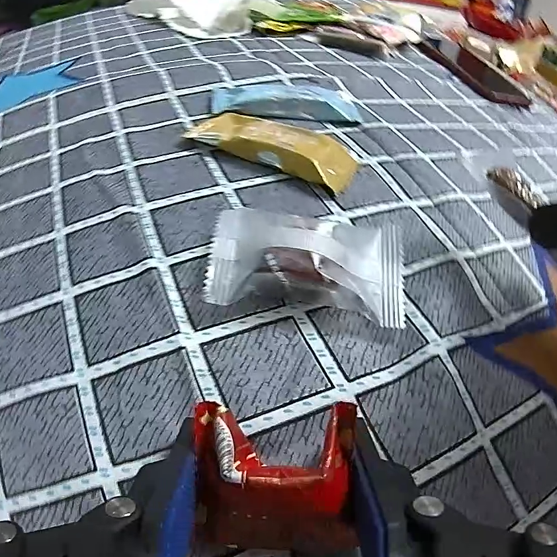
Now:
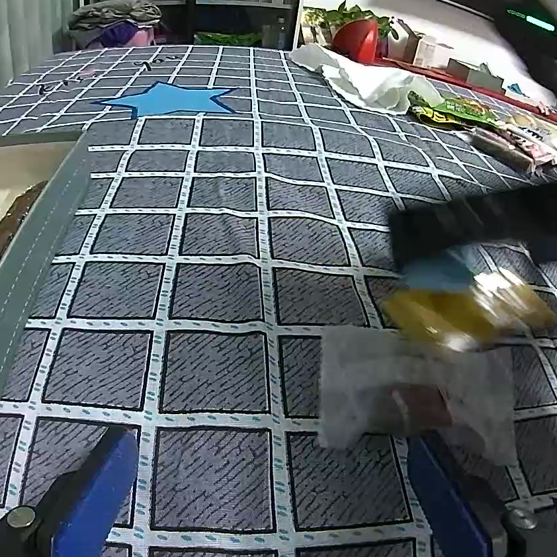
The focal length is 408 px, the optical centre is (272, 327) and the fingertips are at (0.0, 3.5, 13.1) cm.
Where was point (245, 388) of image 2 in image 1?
[153, 320]
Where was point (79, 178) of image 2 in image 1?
out of view
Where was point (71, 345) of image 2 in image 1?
out of view
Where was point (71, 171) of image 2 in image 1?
out of view
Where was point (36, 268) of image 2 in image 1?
out of view
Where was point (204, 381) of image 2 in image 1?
[117, 327]
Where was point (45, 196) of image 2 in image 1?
out of view
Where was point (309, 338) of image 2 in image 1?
[197, 259]
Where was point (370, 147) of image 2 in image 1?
[218, 72]
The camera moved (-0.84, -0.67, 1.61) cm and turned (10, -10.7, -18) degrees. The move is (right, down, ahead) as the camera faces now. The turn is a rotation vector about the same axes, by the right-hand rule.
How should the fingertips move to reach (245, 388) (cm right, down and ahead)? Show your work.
Same point in image 1: (153, 320)
Lens distortion: too large to triangulate
Depth by eye ≈ 13.4 cm
Right of the camera = (x − centre x) × depth / focal length = (245 − 272) × 13.4 / 408 = -0.9 cm
Down from the camera = (y − centre y) × depth / focal length = (388 − 327) × 13.4 / 408 = 2.0 cm
Offset = (right, down, depth) − fingertips = (-0.9, 2.0, 13.4) − (0.0, 3.5, 13.1) = (-0.9, -1.5, 0.3) cm
Would the fingertips close on that exact spot? maybe
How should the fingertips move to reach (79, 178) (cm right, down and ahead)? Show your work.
Same point in image 1: out of view, so can't triangulate
Depth by eye ≈ 17.9 cm
Right of the camera ≈ -9.8 cm
Down from the camera ≈ -7.5 cm
Offset = (right, down, depth) − fingertips = (-9.8, -7.5, 17.9) − (0.0, 3.5, 13.1) = (-9.8, -11.0, 4.8) cm
Would the fingertips close on that exact spot? no
